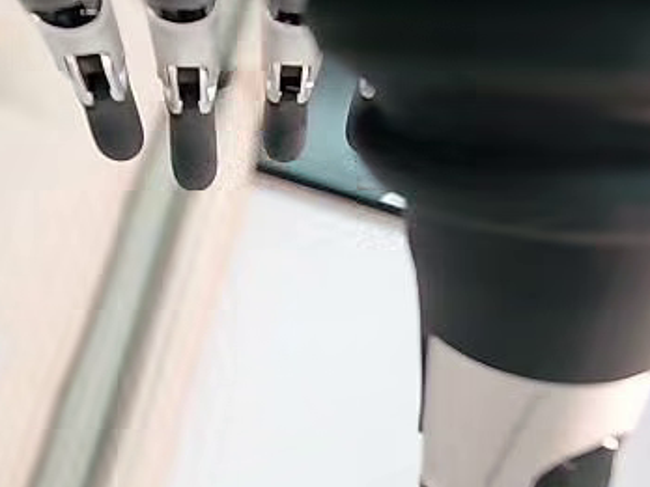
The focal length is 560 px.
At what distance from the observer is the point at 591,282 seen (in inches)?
2.68

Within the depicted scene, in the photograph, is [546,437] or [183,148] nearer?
[546,437]

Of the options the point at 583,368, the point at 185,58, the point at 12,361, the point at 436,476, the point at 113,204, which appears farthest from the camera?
the point at 113,204

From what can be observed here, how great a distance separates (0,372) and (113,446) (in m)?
0.12

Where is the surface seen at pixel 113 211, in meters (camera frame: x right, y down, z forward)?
(-0.220, -0.034, 0.563)

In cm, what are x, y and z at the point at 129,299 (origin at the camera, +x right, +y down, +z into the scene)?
(-19.3, 5.4, 52.9)

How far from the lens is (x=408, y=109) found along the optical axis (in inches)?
2.61

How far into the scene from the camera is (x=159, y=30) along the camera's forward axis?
0.553 ft

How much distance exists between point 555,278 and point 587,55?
0.086ft

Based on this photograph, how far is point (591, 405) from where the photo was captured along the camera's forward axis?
0.08 metres

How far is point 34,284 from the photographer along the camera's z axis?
464 mm

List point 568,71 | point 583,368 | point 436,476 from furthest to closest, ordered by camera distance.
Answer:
point 436,476 > point 583,368 > point 568,71

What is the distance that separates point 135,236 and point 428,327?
518mm

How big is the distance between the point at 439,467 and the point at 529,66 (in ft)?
0.30

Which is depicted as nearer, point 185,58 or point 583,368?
point 583,368

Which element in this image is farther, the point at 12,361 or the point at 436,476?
the point at 12,361

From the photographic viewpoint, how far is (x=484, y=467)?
4.44 inches

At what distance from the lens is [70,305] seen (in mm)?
496

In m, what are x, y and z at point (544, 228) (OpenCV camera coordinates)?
(0.023, -0.001, 0.064)

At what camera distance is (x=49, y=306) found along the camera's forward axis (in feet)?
1.56

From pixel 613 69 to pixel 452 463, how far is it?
0.292 feet

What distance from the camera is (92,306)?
51.5cm

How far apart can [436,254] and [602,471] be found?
54 mm
